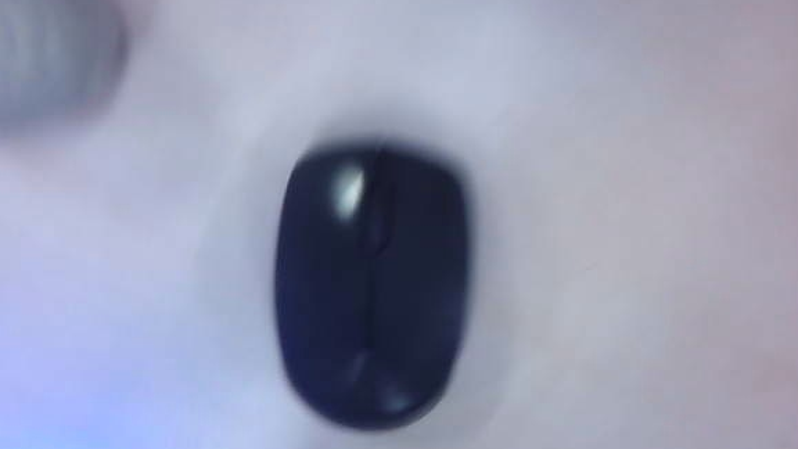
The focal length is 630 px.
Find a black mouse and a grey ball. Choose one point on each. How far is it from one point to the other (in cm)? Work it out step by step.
Black mouse: pixel (373, 244), depth ≈ 20.0 cm
Grey ball: pixel (29, 25), depth ≈ 16.9 cm
Difference across the image ≈ 10.9 cm
Depth difference = 20.0 − 16.9 = 3.1 cm
Total distance = √(difference across the image² + depth difference²) = √(10.9² + 3.1²) = 11.3 cm
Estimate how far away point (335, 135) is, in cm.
22.1
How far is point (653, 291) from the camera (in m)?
0.229
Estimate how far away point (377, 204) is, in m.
0.201
